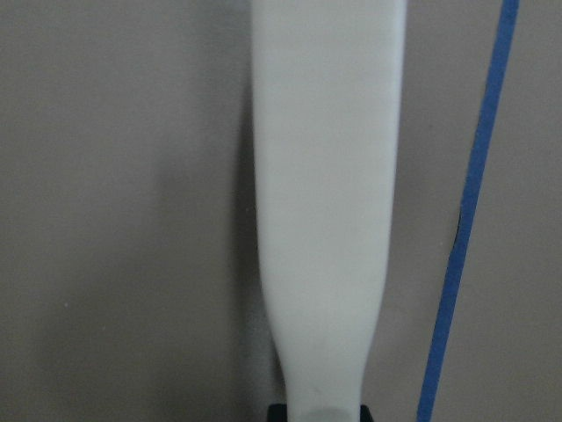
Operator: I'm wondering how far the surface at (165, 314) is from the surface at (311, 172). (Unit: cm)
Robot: ~17.6 centimeters
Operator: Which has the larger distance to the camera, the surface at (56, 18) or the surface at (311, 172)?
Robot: the surface at (56, 18)
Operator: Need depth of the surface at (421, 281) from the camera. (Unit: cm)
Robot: ~25.1 centimeters
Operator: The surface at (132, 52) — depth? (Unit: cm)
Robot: ~22.3 centimeters
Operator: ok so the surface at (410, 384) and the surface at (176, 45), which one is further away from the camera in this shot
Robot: the surface at (410, 384)
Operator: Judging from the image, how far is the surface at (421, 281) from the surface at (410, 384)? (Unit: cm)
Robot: ~6.8 centimeters
